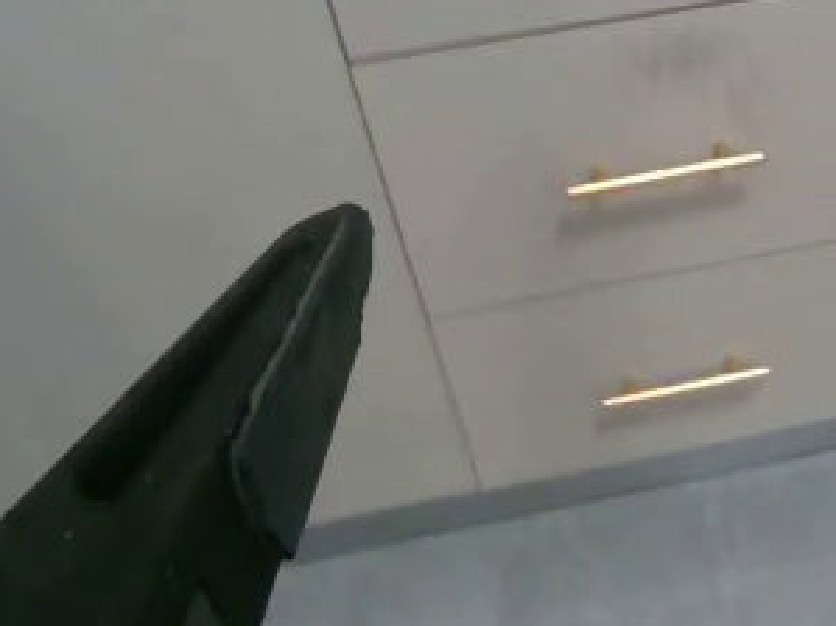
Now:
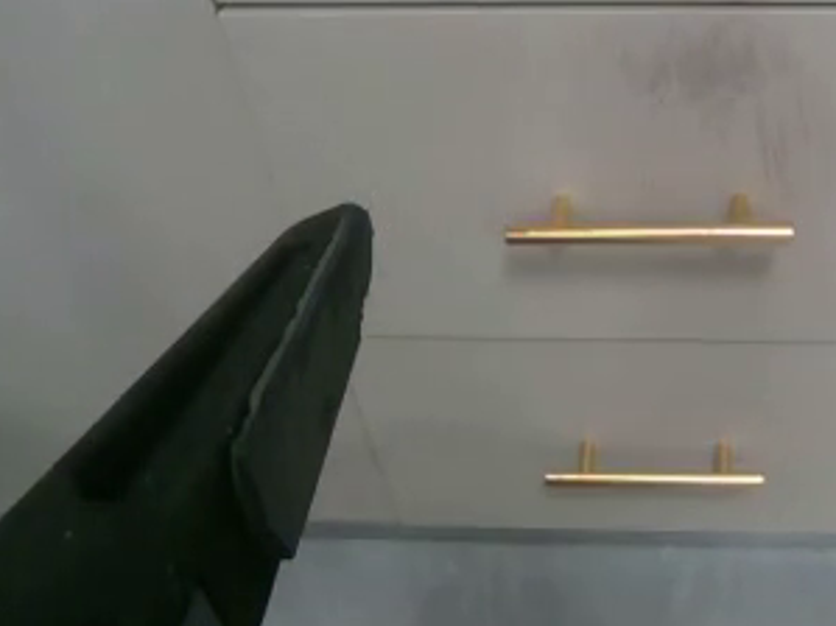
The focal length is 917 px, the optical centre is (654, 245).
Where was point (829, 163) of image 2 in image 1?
[773, 106]
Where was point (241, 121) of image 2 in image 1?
[368, 148]
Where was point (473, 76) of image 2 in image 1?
[532, 84]
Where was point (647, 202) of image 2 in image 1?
[655, 159]
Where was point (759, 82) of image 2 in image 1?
[720, 55]
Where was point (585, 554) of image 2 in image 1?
[634, 488]
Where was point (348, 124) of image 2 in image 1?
[444, 136]
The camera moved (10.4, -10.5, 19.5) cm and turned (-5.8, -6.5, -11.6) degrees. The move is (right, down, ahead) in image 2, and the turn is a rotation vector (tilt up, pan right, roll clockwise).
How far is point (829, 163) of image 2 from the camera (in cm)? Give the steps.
Match in image 1: (773, 106)
Lens distortion: small
With the camera's turn undone = (773, 106) rotated by (5.8, 6.5, 11.6) degrees = (920, 44)
Parallax in y = 44 − 163 = -119 px
Pixels from centre = 44 − 245 = -201 px
Depth = (focal length × move down − pixels from centre × move ahead) ÷ parallax = (917 × (-10.5) − (-201) × 19.5) ÷ (-119) = (-9628.5 − (-3919.5)) ÷ (-119) = -5709 ÷ (-119) = 48.0 cm
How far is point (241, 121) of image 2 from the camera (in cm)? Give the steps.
Match in image 1: (368, 148)
Lens distortion: small
With the camera's turn undone = (368, 148) rotated by (5.8, 6.5, 11.6) degrees = (508, 12)
Parallax in x = 508 − 241 = 267 px
Pixels from centre = 508 − 654 = -146 px
Depth = (focal length × move right − pixels from centre × move ahead) ÷ parallax = (917 × 10.4 − (-146) × 19.5) ÷ 267 = (9536.8 − (-2847)) ÷ 267 = 12383.8 ÷ 267 = 46.4 cm
